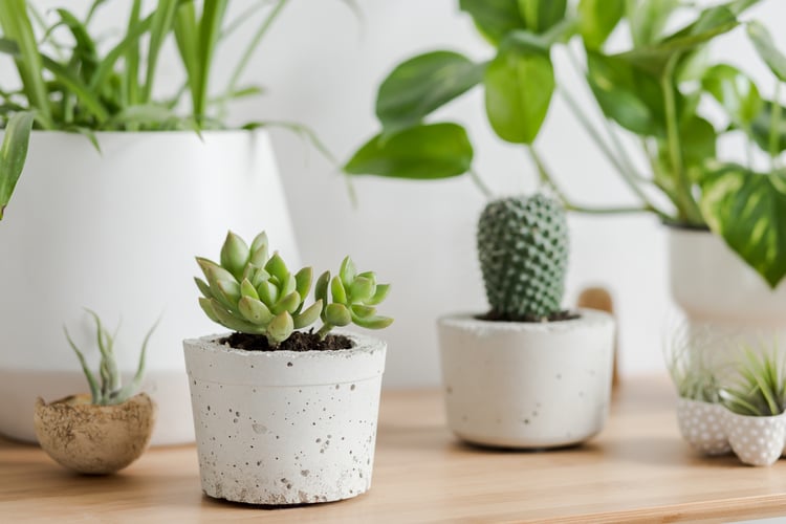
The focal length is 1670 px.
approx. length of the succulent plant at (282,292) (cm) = 9.3
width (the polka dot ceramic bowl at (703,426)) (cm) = 3.7
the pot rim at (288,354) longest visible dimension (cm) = 9.7
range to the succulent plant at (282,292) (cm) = 78.0
